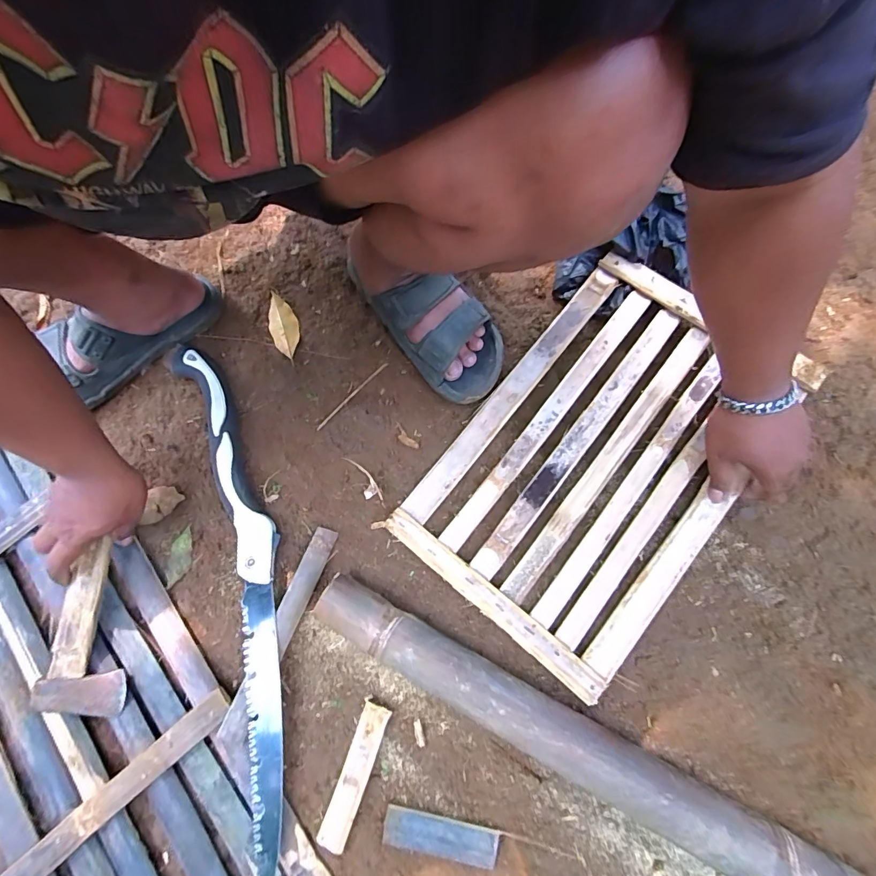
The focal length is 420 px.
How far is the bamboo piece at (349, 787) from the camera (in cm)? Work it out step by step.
Opposite edges: (379, 705), (326, 851)
Real span ≈ 16.0 cm
Span in the image = √((379 − 326)² + (851 − 705)²) = 155 px
Depth = focal length × real span ÷ span in the image = 420 × 16.0 ÷ 155 = 43.4 cm
